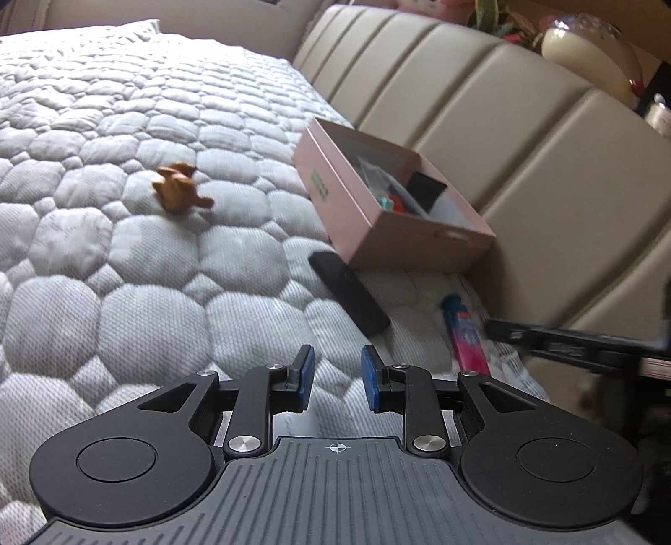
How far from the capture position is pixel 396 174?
1.571ft

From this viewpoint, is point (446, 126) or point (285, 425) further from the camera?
point (446, 126)

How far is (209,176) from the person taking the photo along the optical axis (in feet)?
0.964

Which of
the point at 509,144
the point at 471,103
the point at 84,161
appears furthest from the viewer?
the point at 471,103

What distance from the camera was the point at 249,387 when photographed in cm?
8.5

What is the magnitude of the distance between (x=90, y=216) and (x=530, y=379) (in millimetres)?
458

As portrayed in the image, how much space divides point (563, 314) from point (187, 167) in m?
0.412

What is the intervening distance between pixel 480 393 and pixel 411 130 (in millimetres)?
529

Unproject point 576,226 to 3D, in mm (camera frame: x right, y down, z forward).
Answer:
(272, -56, 276)

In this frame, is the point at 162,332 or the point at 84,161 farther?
the point at 84,161

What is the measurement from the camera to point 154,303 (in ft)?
0.564

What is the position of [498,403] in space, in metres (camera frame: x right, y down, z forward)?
(0.048, 0.037, 0.078)

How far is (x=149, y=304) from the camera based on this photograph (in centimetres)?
16.9

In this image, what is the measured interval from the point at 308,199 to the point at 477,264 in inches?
9.16

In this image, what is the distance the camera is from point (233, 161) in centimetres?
32.9

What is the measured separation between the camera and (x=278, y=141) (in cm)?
42.7

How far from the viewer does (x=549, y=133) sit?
0.304 meters

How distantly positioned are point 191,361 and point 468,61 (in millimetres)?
572

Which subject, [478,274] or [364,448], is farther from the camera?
[478,274]

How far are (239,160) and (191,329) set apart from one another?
9.16 inches

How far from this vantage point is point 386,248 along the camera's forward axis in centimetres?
28.9

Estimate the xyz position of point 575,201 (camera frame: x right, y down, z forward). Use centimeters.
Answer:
(27.6, -8.6, 27.8)

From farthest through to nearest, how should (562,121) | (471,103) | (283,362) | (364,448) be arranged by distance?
(471,103)
(562,121)
(283,362)
(364,448)
